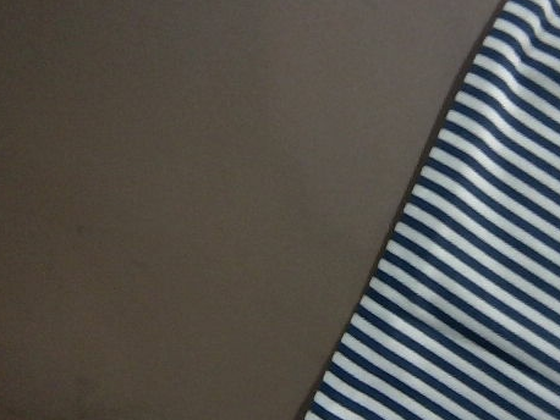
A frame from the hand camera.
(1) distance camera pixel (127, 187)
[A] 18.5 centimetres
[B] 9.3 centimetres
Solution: A
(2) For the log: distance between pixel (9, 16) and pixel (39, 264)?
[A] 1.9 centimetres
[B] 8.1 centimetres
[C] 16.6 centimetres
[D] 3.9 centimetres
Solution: B
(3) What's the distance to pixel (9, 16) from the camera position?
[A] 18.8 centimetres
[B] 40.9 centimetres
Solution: A
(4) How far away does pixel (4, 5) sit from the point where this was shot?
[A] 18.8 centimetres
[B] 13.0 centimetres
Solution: A
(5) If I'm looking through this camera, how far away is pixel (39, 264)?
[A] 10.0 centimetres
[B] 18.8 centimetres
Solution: B
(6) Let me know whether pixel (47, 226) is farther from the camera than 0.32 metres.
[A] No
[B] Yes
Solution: A
